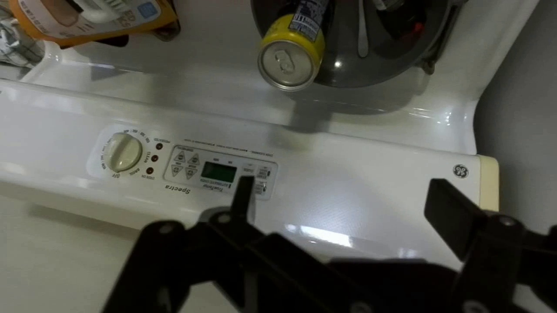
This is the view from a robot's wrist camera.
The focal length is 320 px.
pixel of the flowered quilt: No flowered quilt in view.
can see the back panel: Yes.
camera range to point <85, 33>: 45.7 cm.
